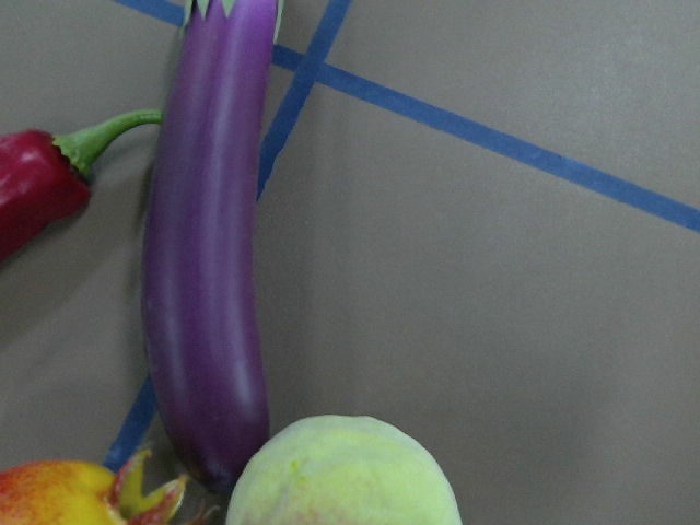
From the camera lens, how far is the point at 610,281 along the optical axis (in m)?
0.219

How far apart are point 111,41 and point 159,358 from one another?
6.06 inches

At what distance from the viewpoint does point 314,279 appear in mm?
219

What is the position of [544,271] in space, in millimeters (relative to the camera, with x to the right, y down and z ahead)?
(84, 5, 220)

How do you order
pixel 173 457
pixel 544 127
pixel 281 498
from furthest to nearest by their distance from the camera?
pixel 544 127, pixel 173 457, pixel 281 498

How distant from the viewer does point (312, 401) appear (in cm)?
21.0

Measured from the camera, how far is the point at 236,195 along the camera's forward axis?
0.194 metres

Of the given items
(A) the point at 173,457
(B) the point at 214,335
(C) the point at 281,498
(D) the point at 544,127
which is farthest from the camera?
(D) the point at 544,127

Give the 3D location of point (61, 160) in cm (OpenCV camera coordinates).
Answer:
(-11.4, -4.0, 19.9)

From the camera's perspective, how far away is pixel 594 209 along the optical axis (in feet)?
0.736

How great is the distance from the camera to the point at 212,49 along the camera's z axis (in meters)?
0.199

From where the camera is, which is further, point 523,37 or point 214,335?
point 523,37

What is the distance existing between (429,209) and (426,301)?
4.1cm

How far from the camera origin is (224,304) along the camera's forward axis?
186 millimetres

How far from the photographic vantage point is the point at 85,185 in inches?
8.41

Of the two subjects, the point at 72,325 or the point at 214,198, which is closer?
the point at 214,198

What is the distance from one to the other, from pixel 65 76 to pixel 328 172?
13.1cm

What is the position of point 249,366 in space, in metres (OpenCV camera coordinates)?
(-0.037, 0.040, 0.188)

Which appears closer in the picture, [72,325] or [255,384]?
[255,384]

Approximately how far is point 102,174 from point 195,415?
117 millimetres

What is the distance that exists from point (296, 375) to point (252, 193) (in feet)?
0.256

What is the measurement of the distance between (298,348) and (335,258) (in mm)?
42

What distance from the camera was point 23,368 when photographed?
21.2cm
